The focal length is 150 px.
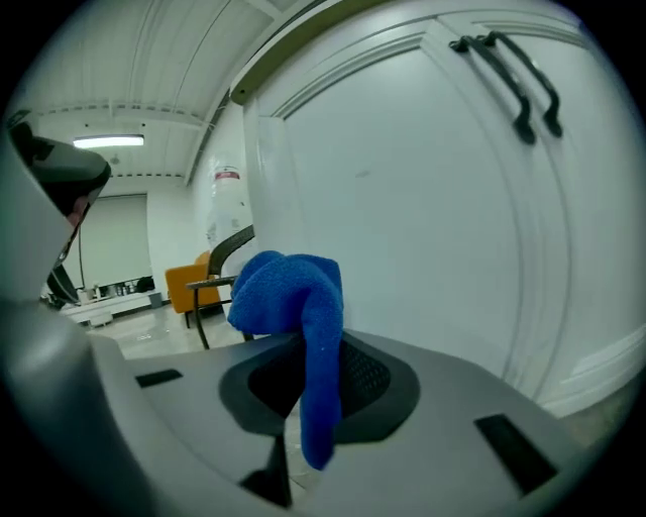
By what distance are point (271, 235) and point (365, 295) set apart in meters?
0.147

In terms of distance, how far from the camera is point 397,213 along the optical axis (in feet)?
0.380

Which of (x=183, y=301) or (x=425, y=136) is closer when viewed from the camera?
(x=425, y=136)

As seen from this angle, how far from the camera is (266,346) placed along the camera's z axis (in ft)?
0.237

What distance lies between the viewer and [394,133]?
0.339 feet

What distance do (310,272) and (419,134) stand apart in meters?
0.138

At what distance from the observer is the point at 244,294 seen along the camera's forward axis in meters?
0.084

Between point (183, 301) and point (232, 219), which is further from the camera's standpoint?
point (183, 301)

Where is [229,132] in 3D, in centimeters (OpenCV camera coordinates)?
(-109.3, -143.6, 133.7)

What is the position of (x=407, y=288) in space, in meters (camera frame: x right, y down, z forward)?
(0.073, 0.029, 0.119)

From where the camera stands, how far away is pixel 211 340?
2.691 ft

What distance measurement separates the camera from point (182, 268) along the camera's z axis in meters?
1.072

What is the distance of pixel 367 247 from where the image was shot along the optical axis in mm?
135

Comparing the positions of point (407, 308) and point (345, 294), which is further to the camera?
point (345, 294)

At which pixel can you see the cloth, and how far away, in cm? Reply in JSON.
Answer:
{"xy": [294, 294], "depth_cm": 8.5}

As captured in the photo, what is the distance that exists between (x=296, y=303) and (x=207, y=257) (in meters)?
1.946

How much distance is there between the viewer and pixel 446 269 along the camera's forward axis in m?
0.099
